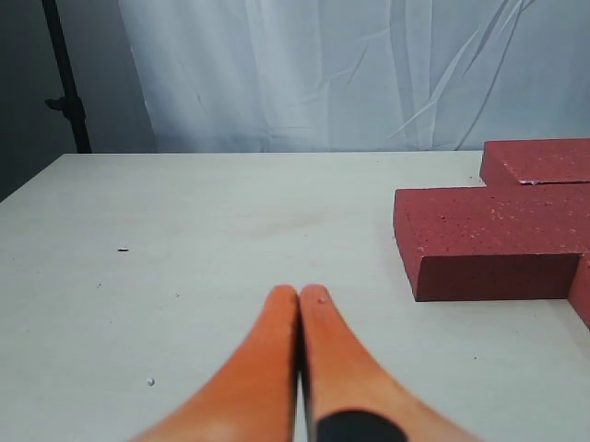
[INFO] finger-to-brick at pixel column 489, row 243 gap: 12.2 inches.
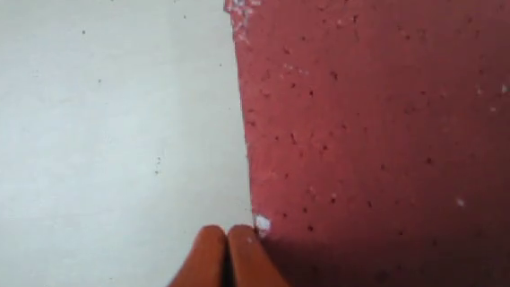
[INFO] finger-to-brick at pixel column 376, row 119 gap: 2.1 inches.
